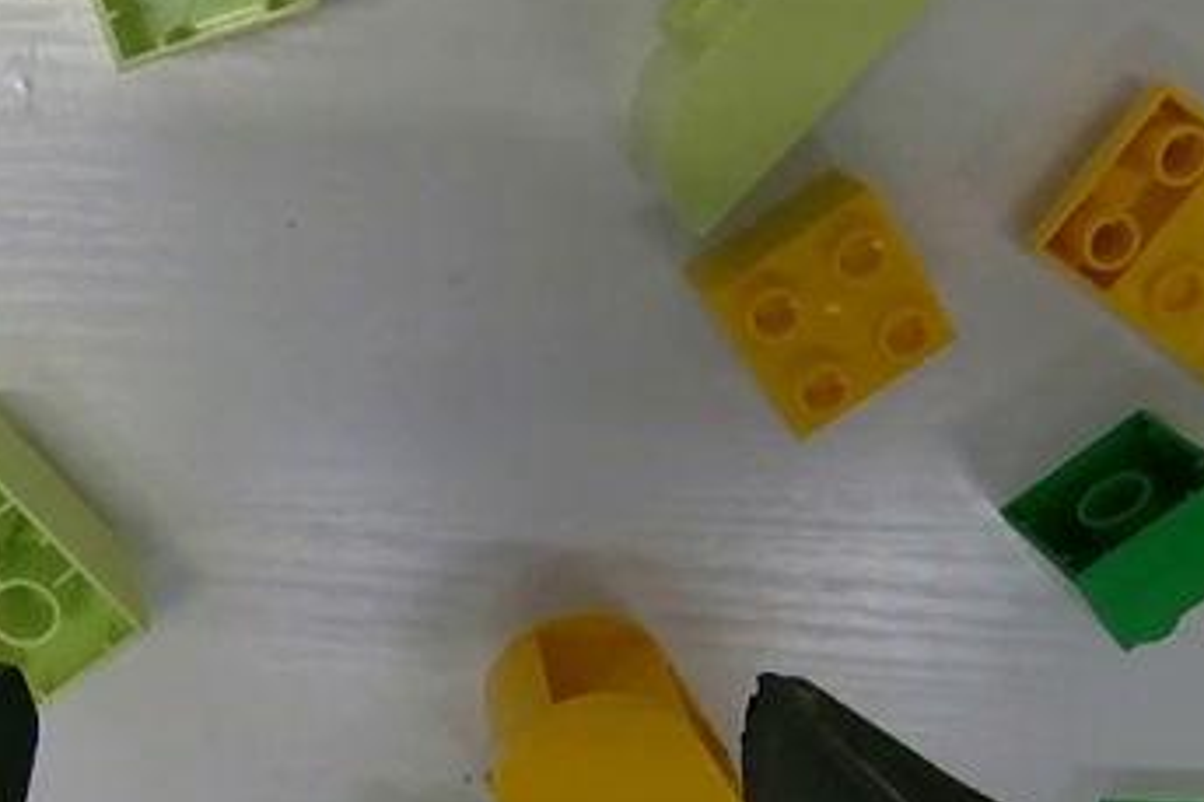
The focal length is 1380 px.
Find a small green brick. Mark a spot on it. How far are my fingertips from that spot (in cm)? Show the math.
Where the fingertips would meet: at (364, 703), depth ≈ 14.9 cm
Small green brick: at (1139, 520), depth ≈ 23.7 cm
Forward = object depth − fingertip depth = 23.7 − 14.9 = 8.8 cm
Right of the fingertips ≈ 13.1 cm
Down from the fingertips ≈ -2.2 cm
Total distance = √(forward² + right² + down²) = √(8.8² + 13.1² + (-2.2)²) = 15.9 cm
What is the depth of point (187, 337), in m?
0.242
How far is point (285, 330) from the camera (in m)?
0.243
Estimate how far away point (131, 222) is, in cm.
23.4
